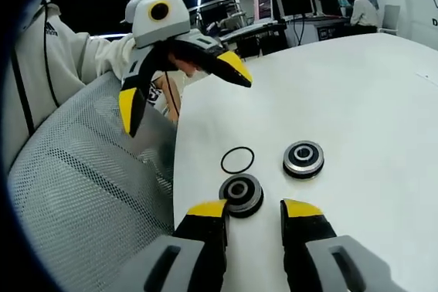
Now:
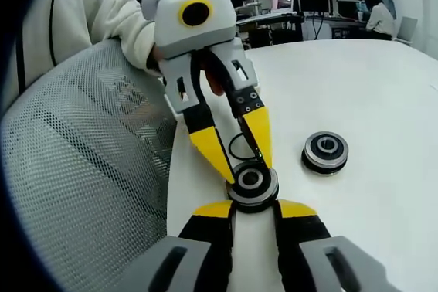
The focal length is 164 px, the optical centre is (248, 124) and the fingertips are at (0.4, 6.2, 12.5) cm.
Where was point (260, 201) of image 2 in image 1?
[247, 207]
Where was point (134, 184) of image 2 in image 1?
[144, 203]
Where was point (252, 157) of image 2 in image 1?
[240, 171]
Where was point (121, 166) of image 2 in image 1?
[131, 189]
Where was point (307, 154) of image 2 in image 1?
[285, 163]
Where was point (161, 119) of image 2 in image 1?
[160, 140]
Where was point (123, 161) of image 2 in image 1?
[132, 185]
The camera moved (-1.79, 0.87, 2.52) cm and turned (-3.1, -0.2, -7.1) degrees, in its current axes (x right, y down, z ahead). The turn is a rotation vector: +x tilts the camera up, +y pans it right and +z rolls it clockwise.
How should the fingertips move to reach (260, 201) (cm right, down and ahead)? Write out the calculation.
Same point in image 1: (247, 207)
Lens distortion: too large to triangulate
Depth by eye ≈ 10.9 cm
Right of the camera ≈ 0.9 cm
Down from the camera ≈ 5.6 cm
Offset = (right, down, depth) - fingertips = (0.9, 5.6, 10.9) - (0.4, 6.2, 12.5) = (0.5, -0.6, -1.6) cm
Is that point where the fingertips would close? yes
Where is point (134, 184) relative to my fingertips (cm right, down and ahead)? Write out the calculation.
Same point in image 1: (144, 203)
Lens distortion: too large to triangulate
Depth by eye ≈ 14.2 cm
Right of the camera ≈ -12.8 cm
Down from the camera ≈ 6.7 cm
Offset = (right, down, depth) - fingertips = (-12.8, 6.7, 14.2) - (0.4, 6.2, 12.5) = (-13.2, 0.5, 1.7) cm
Is that point where the fingertips would close? no
